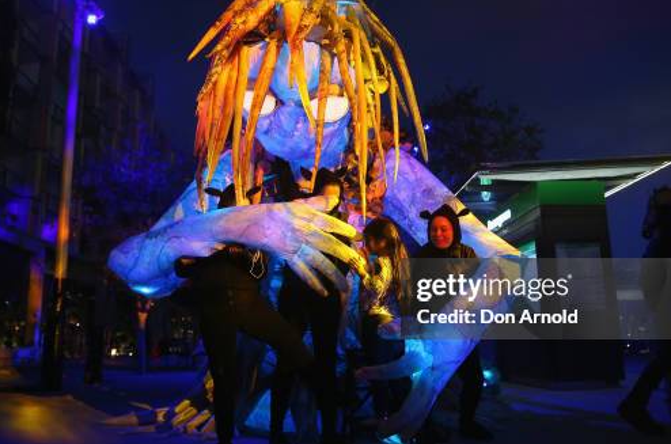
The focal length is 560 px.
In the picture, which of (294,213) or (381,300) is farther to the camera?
(381,300)

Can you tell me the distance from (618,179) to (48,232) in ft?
69.1

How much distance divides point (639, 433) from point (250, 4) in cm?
397

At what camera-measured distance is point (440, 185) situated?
4.54 metres

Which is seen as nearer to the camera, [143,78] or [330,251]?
[330,251]

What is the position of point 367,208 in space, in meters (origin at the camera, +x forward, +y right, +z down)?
(4.42, 0.25, -0.11)

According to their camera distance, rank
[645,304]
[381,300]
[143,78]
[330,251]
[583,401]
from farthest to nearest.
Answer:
[143,78] → [583,401] → [645,304] → [381,300] → [330,251]

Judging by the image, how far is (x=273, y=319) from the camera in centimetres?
335

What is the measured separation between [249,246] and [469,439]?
208 cm

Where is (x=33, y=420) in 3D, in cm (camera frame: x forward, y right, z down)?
(487, -265, 174)

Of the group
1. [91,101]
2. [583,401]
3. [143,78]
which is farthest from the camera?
[143,78]

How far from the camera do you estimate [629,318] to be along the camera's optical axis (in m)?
8.09

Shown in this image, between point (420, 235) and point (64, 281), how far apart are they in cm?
645

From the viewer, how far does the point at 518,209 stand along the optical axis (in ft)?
27.9

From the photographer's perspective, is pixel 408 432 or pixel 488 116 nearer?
pixel 408 432

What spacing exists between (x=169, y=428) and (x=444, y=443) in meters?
2.06

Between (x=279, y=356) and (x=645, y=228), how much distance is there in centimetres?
330

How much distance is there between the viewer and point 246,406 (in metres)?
4.05

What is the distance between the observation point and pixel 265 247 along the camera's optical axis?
310 cm

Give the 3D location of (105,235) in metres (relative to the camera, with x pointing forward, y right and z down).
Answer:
(20.69, -8.64, 0.51)

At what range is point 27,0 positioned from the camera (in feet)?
69.4

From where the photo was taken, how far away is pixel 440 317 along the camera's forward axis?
11.9 ft

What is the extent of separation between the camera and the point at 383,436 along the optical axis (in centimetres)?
330
